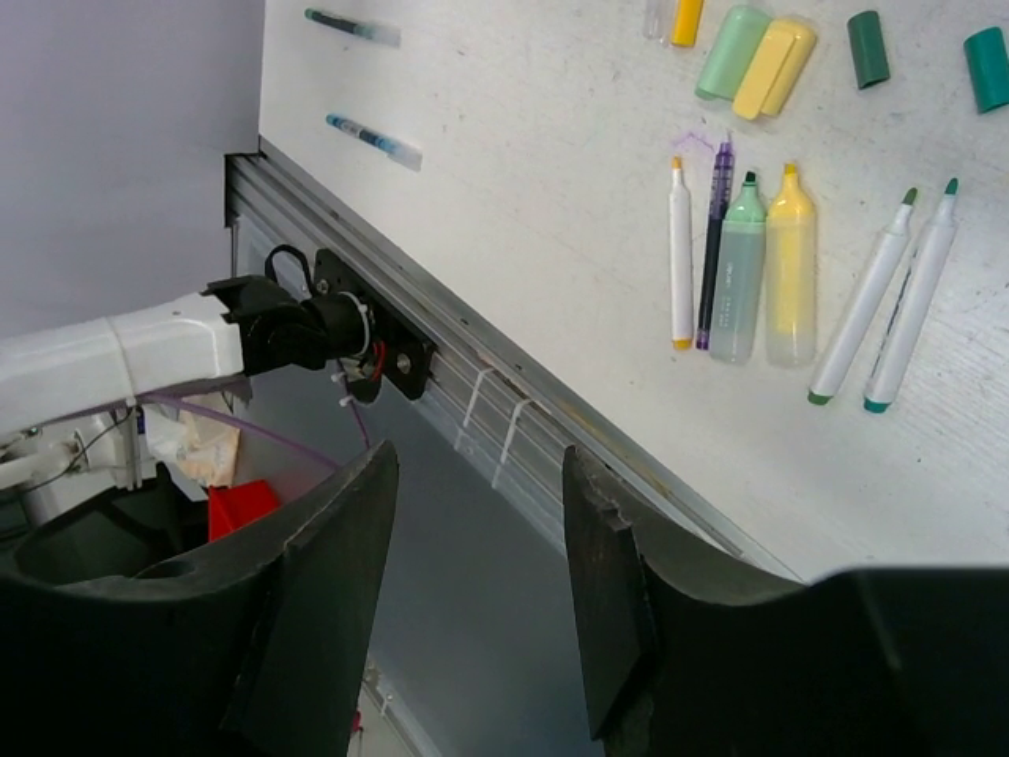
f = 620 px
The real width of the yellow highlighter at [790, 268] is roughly 0.024 metres.
